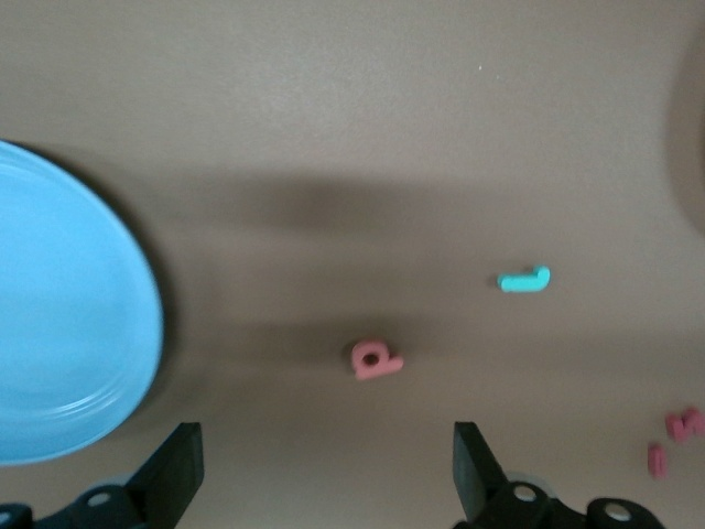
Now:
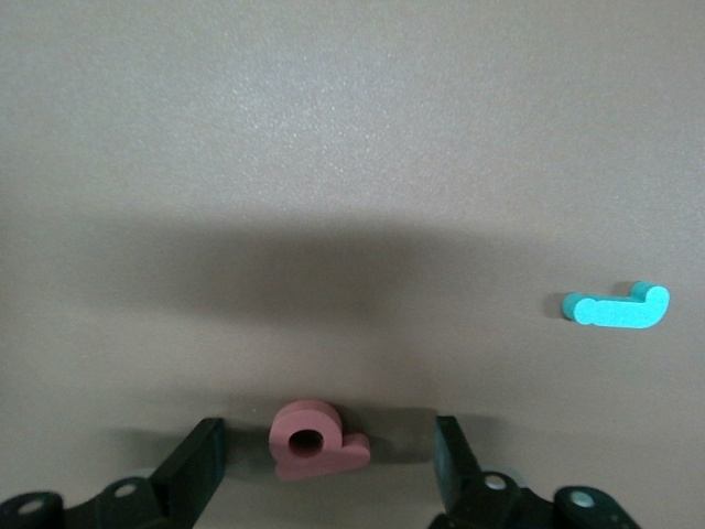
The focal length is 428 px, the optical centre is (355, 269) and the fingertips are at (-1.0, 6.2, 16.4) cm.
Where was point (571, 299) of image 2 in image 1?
[500, 277]
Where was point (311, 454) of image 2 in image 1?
[373, 366]
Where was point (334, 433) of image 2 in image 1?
[384, 354]
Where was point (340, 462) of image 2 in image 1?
[388, 368]
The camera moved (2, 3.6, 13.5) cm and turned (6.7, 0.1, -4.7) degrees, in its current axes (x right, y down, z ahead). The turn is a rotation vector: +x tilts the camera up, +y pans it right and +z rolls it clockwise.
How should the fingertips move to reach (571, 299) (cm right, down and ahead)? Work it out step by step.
In image 1: (500, 277)
Lens distortion: small
Corrected for the turn = (500, 277) rotated by (-6.7, -0.1, 4.7) degrees = (497, 339)
Shift in x = 497 - 571 = -74 px
Pixels from centre = 497 - 355 = 142 px
Depth = (focal length * move right - pixels from centre * move ahead) / shift = (428 * 2 - 142 * 13.5) / (-74) = (856 - 1917) / (-74) = -1061 / (-74) = 14.3 cm
Right of the camera = (x - centre x) * depth / focal length = (571 - 355) * 14.3 / 428 = 7.2 cm
Down from the camera = (y - centre y) * depth / focal length = (299 - 269) * 14.3 / 428 = 1.0 cm
From the fingertips = (right, down, depth) - fingertips = (7.2, 1.0, 14.3) - (-1.0, 6.2, 16.4) = (8.2, -5.2, -2.1) cm
Would closing now pinch that exact spot? no
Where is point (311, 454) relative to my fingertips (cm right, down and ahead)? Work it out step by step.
In image 1: (373, 366)
Lens distortion: small
Corrected for the turn = (373, 366) rotated by (-6.7, -0.1, 4.7) degrees = (362, 421)
Shift in x = 362 - 311 = 51 px
Pixels from centre = 362 - 355 = 7 px
Depth = (focal length * move right - pixels from centre * move ahead) / shift = (428 * 2 - 7 * 13.5) / 51 = (856 - 94.5) / 51 = 761.5 / 51 = 14.9 cm
Right of the camera = (x - centre x) * depth / focal length = (311 - 355) * 14.9 / 428 = -1.5 cm
Down from the camera = (y - centre y) * depth / focal length = (454 - 269) * 14.9 / 428 = 6.4 cm
From the fingertips = (right, down, depth) - fingertips = (-1.5, 6.4, 14.9) - (-1.0, 6.2, 16.4) = (-0.5, 0.2, -1.5) cm
Would closing now pinch that exact spot? yes
